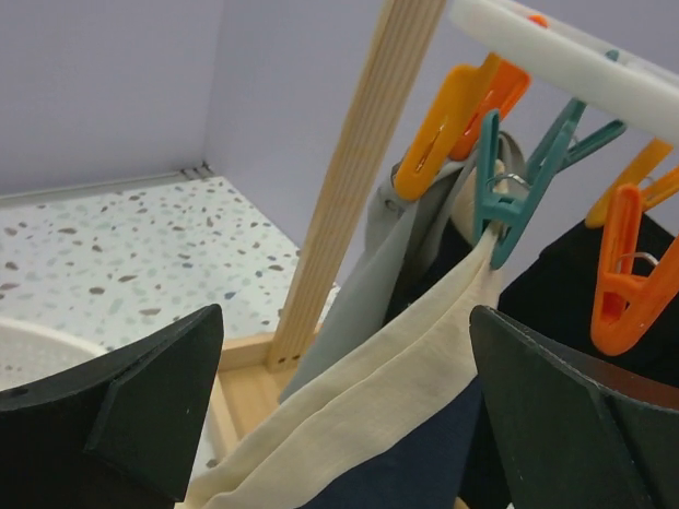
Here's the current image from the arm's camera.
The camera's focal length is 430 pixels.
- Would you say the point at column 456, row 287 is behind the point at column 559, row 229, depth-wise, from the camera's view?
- No.
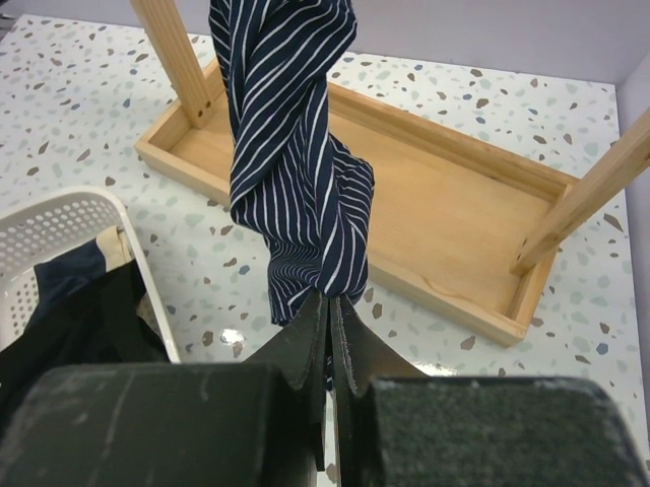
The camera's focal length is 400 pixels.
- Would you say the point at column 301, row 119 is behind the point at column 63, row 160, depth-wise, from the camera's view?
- No.
